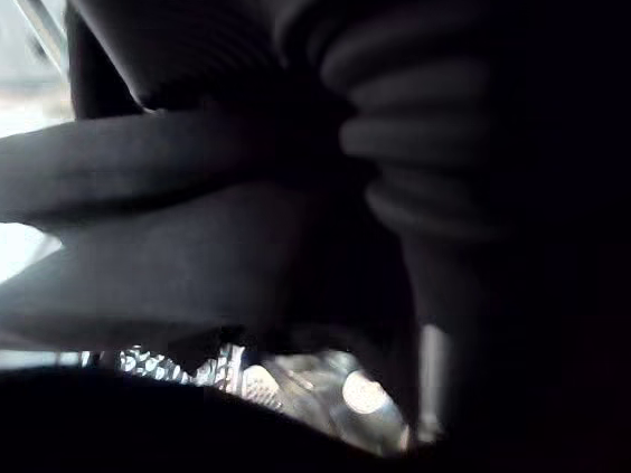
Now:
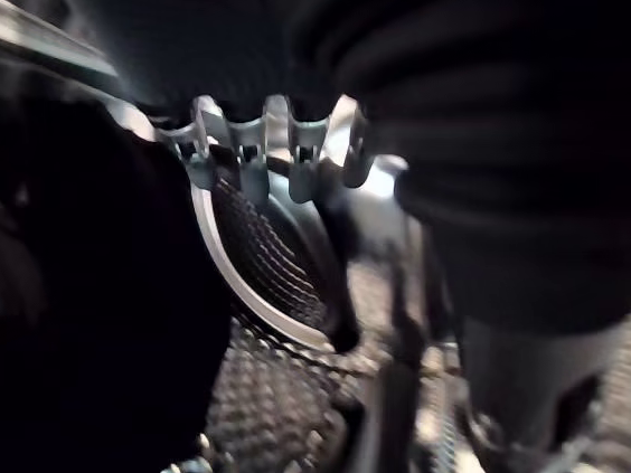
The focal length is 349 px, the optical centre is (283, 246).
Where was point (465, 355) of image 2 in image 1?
on the gripper
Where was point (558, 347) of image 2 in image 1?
on the gripper
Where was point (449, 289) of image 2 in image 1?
on the gripper
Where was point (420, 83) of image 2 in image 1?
on the gripper
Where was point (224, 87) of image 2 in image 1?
on the gripper
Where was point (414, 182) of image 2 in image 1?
on the gripper
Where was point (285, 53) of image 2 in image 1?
on the gripper
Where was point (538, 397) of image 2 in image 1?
on the gripper
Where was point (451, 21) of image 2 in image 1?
on the gripper
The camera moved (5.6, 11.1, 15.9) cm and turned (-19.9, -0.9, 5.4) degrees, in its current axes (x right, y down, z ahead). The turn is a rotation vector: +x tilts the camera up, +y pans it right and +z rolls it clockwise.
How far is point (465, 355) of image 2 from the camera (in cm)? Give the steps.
Match in image 1: it moves with the camera, so can't triangulate
Depth by eye ≈ 8.3 cm
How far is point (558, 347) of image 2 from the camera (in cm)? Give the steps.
Match in image 1: it moves with the camera, so can't triangulate
Depth by eye ≈ 6.5 cm
